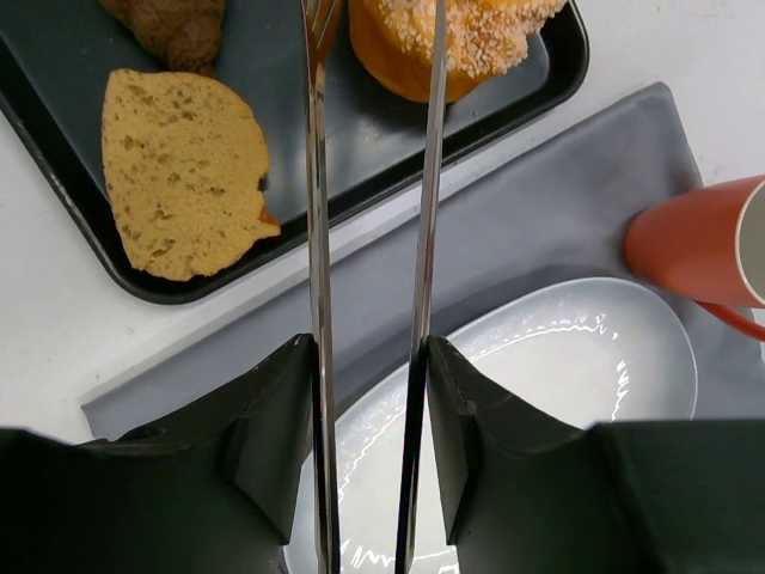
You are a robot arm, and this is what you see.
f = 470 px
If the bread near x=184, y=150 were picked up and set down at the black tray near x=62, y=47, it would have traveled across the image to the left.
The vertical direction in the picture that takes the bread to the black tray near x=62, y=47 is up.
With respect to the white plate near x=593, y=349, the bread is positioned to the left in the frame.
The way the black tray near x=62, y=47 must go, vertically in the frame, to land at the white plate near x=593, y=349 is down.
